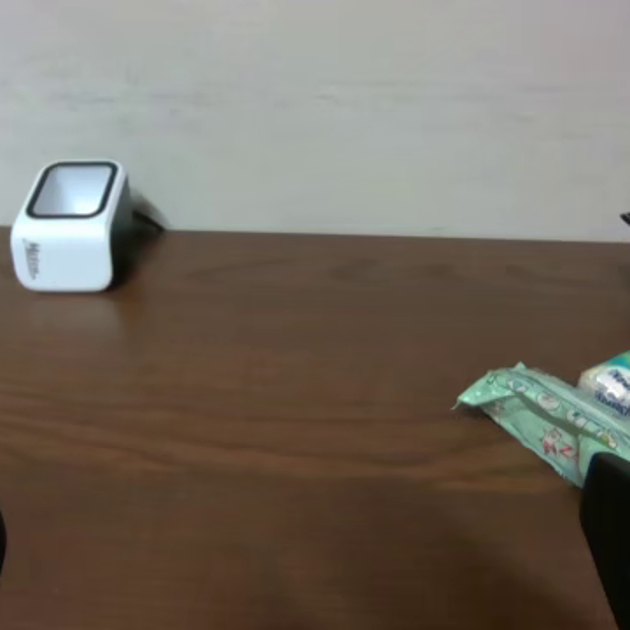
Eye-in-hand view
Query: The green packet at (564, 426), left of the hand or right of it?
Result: Right
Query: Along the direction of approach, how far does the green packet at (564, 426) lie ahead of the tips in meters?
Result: Roughly 0.176 meters
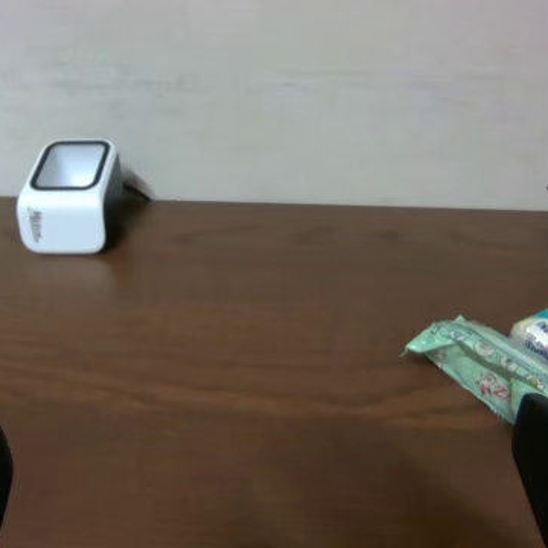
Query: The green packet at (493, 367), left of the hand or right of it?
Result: Right
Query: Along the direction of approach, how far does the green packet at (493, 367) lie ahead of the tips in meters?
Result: Roughly 0.179 meters
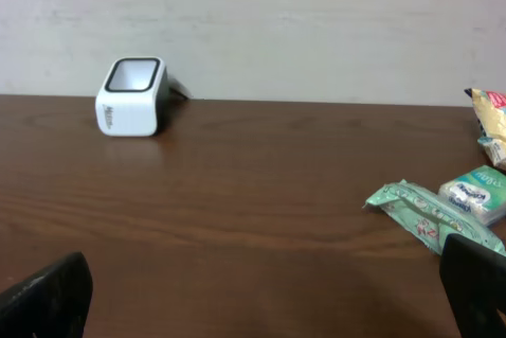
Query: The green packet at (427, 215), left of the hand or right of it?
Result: Right
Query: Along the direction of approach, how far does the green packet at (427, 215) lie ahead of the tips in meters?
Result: Roughly 0.179 meters
